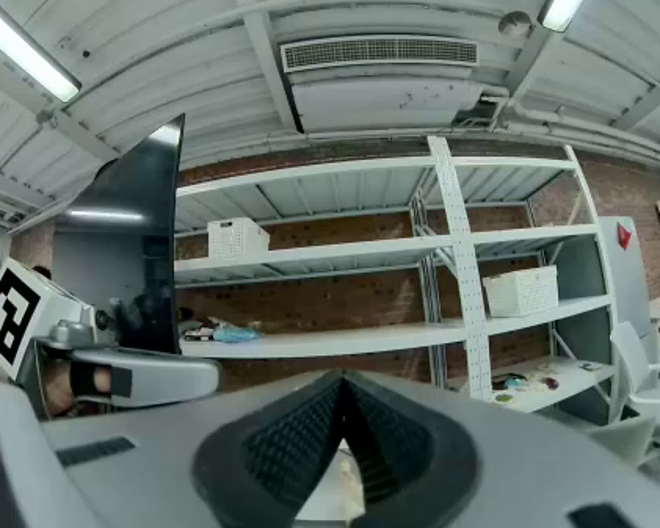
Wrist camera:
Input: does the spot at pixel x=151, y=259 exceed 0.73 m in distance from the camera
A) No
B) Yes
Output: A
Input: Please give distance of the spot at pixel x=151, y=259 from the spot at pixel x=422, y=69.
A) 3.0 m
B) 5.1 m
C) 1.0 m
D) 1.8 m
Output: D
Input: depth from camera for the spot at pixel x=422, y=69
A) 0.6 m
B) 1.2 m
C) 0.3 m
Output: B
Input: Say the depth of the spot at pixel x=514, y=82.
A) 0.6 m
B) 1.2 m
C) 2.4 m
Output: B
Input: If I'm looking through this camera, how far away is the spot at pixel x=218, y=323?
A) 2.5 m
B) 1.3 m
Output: B
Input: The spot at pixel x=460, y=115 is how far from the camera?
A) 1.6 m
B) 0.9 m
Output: A
